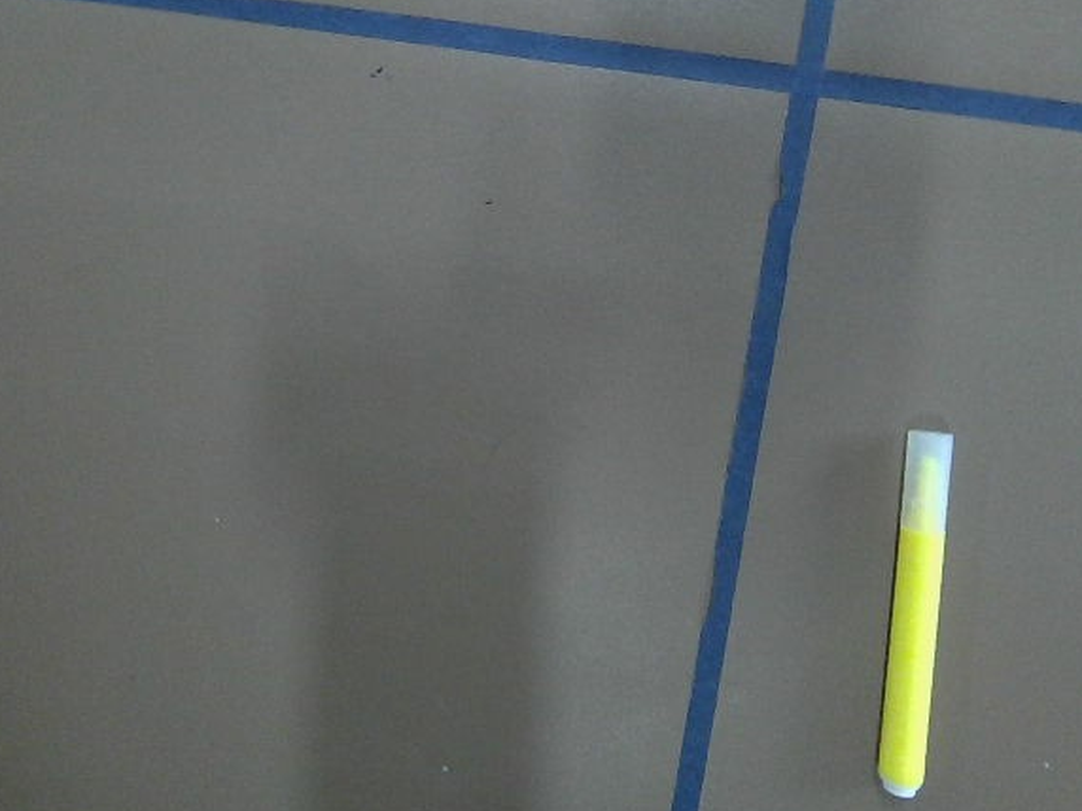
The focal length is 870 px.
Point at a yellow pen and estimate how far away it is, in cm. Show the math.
Pixel: (914, 617)
Edges: (898, 796), (930, 431)
Size in the image = √((930 − 898)² + (796 − 431)²) = 366 px
Real size ≈ 13.7 cm
Depth = focal length × real size / size in the image = 870 × 13.7 / 366 = 32.6 cm
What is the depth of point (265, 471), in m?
0.34
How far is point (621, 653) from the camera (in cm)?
33.4
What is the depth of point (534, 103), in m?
0.33
